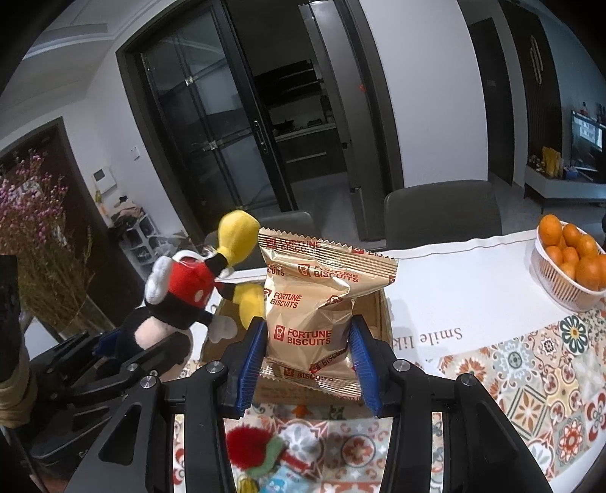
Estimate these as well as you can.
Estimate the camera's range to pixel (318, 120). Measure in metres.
2.902 m or so.
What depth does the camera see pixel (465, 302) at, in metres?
About 0.368 m.
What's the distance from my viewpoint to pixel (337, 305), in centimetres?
Close to 9.6 cm.
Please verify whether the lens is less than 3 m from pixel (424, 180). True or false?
true
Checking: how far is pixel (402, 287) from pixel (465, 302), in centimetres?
13.8 cm
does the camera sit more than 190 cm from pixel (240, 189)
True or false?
false
